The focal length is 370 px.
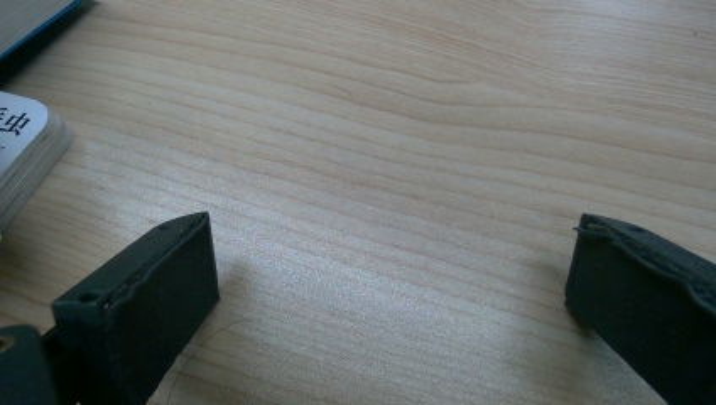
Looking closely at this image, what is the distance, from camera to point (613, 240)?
0.225ft

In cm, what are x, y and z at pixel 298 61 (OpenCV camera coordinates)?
(-2.2, -5.1, 13.4)

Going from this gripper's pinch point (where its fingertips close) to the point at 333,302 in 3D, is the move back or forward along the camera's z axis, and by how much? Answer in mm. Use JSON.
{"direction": "back", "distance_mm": 17}

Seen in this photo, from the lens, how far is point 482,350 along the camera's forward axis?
0.296 ft

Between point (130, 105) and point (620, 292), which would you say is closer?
point (620, 292)

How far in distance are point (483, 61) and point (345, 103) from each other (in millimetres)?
54

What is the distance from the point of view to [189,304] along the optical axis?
0.242ft

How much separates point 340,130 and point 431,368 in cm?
7.5

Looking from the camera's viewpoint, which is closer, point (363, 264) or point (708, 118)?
point (363, 264)

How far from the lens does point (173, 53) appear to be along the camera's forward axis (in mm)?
136

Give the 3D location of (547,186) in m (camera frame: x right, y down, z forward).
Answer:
(0.058, -0.005, 0.110)

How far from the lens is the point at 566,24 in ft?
0.466

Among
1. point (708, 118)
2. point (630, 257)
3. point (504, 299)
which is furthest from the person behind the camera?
point (708, 118)

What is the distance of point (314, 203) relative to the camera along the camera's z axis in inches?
4.26

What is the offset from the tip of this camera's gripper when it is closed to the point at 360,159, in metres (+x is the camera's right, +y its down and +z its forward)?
(-0.008, -0.020, 0.003)

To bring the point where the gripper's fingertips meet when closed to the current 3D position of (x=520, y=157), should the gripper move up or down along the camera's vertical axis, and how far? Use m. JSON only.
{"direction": "up", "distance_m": 0.020}

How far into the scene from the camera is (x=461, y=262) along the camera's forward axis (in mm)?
100

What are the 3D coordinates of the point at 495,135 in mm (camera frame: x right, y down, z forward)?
(45, -21, 119)

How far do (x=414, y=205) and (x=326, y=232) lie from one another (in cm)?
2.7

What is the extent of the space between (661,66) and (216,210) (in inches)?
6.35

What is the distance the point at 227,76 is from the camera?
0.131 metres

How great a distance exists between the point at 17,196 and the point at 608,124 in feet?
0.602

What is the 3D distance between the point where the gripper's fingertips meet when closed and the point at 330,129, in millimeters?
36

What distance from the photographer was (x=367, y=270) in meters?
0.099

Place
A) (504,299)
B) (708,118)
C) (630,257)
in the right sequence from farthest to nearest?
(708,118) > (504,299) > (630,257)

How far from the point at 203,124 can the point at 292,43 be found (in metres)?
0.047
